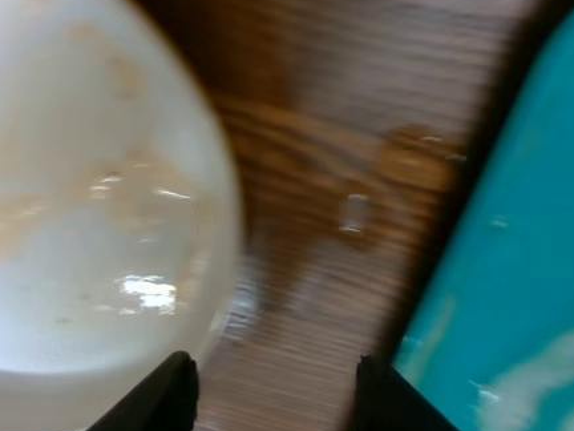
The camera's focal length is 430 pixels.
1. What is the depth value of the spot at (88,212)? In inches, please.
I'd say 6.1 inches.
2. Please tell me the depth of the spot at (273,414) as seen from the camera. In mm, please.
Close to 197 millimeters.
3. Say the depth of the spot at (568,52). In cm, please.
Looks like 12.8 centimeters.
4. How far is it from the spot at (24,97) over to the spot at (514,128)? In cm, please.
The distance is about 16.0 centimeters.
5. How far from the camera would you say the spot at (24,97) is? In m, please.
Around 0.141 meters.
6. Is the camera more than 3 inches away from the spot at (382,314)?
yes
